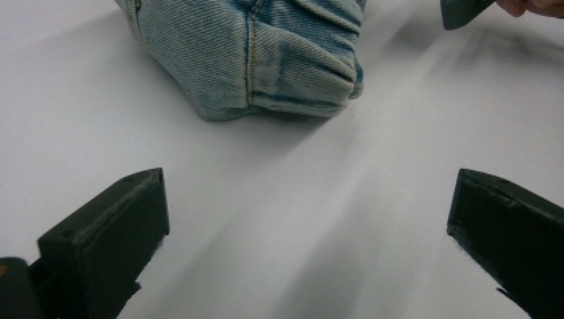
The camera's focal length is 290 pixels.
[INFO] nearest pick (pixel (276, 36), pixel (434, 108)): Pixel (276, 36).
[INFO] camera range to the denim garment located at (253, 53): 11cm.
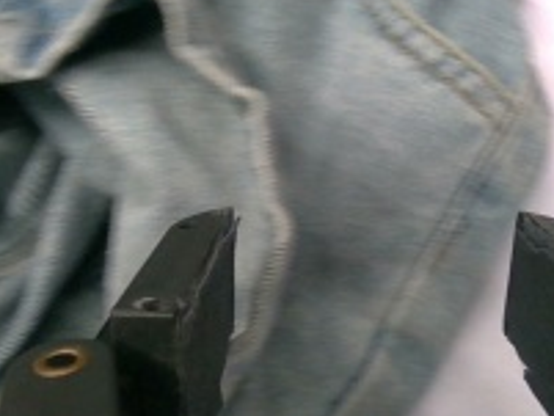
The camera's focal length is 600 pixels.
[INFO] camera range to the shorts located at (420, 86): 16cm.
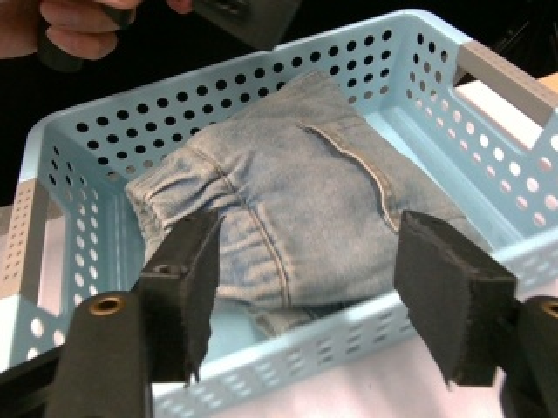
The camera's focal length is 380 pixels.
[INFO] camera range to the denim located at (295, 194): 20cm.
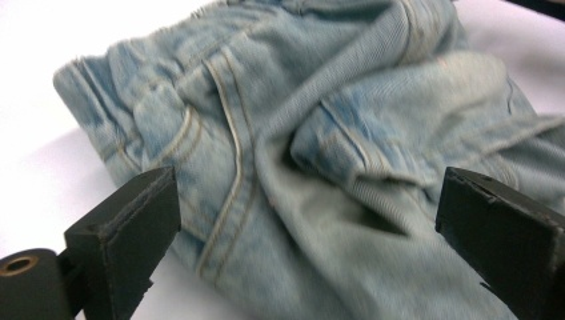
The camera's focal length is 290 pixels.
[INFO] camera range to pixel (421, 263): 13cm.
